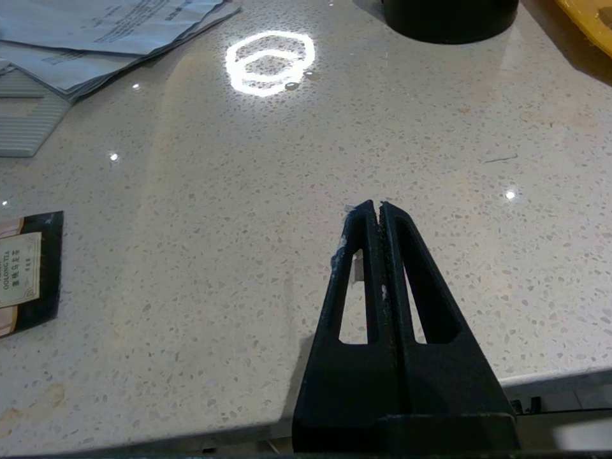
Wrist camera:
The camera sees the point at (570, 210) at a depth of 9.8 inches.
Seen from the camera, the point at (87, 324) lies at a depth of 9.9 inches.
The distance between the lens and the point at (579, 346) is 7.9 inches.
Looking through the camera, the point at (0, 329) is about 10.0 inches away.
